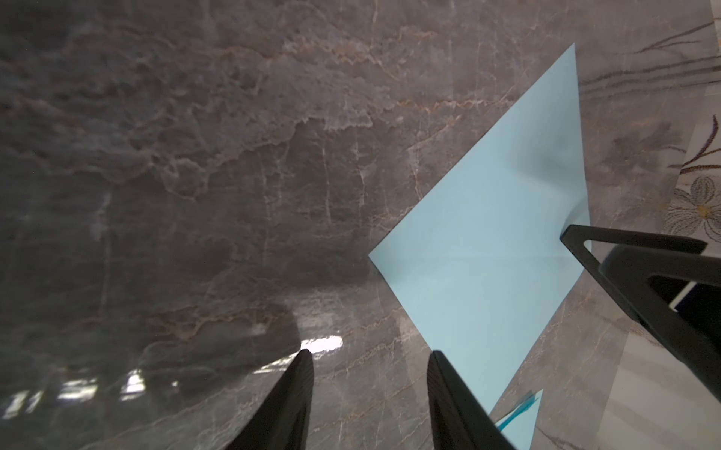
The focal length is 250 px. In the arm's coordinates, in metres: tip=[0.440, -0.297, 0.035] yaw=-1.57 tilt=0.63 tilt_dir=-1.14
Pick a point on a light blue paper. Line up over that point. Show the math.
Light blue paper: pixel (479, 269)
Where the gripper would land: (340, 333)
Error right in the picture ≈ 0.095 m
Error up in the picture ≈ 0.008 m
Picture right, in the arm's axes = (cos(yaw), sin(yaw)) = (cos(-1.57), sin(-1.57)) = (0.001, -1.000)
Picture up, in the arm's axes = (-sin(yaw), cos(yaw)) = (1.000, 0.001)
Move = error right × picture right + error up × picture up = 0.095 × (0.001, -1.000) + 0.008 × (1.000, 0.001) = (0.008, -0.095) m
New position = tip + move = (0.440, -0.297) + (0.008, -0.095) = (0.448, -0.392) m
Distance to move = √(0.008² + (-0.095)²) = 0.095 m
Lined up before the move (within 0.02 m)? 0.095 ≥ 0.02, so no
